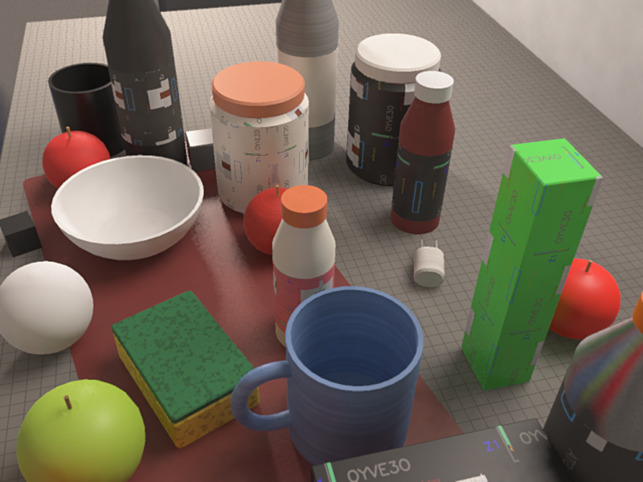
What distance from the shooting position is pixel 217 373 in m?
0.435

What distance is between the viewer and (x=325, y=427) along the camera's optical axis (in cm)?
39.1

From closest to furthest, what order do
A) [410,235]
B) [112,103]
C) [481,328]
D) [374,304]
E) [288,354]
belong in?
[288,354]
[374,304]
[481,328]
[410,235]
[112,103]

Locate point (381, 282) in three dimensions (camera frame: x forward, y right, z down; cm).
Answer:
(55.5, 5.0, 3.5)

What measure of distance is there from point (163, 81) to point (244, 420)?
0.337 meters

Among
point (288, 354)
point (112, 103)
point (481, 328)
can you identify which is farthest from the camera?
point (112, 103)

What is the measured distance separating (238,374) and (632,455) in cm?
23.6

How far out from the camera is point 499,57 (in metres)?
0.893

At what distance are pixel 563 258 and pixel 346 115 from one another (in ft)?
1.368

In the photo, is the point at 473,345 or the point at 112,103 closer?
the point at 473,345

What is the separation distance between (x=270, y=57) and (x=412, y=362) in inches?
23.73

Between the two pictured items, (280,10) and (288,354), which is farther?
(280,10)

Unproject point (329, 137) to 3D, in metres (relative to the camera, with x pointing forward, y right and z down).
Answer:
(0.689, 0.009, -0.108)

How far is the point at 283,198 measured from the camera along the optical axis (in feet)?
1.407

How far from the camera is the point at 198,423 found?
0.426m

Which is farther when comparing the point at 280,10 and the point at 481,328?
the point at 280,10

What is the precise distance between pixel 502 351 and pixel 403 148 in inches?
7.74

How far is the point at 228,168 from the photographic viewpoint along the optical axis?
0.587 meters

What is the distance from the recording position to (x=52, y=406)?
14.84 inches

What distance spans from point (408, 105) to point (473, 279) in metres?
0.167

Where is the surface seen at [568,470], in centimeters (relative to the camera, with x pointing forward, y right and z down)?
(35.5, 13.3, 12.3)

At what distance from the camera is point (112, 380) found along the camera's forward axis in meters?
0.472

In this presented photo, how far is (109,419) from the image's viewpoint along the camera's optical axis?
0.376 metres
